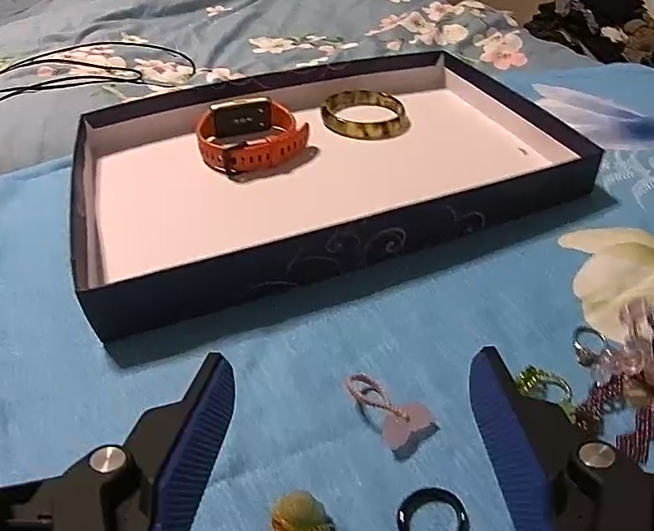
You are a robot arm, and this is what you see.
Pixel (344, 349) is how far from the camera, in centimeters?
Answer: 20.3 cm from the camera.
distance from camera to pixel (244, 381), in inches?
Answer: It's roughly 7.6 in from the lens.
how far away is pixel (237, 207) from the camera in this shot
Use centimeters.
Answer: Roughly 27.5 cm.
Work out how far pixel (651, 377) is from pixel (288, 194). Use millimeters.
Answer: The distance is about 213 mm.
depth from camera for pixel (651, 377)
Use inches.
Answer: That's 7.0 in.
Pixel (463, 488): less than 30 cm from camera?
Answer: yes
